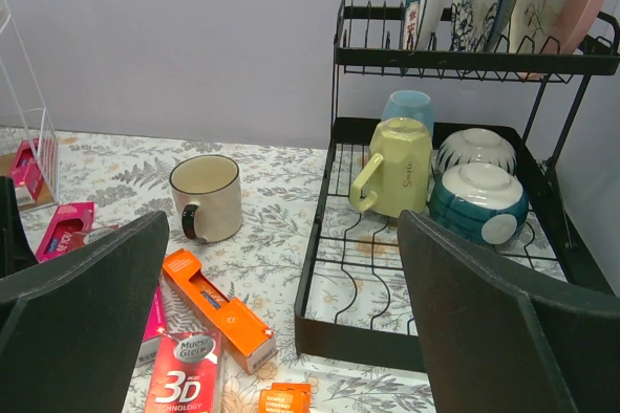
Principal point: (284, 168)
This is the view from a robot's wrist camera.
**Please determine the vector pointing from the gripper's fingertips to the cream mug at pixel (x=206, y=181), with components in inches along the camera axes (x right, y forward, z up).**
(-4.1, 16.0, 0.0)

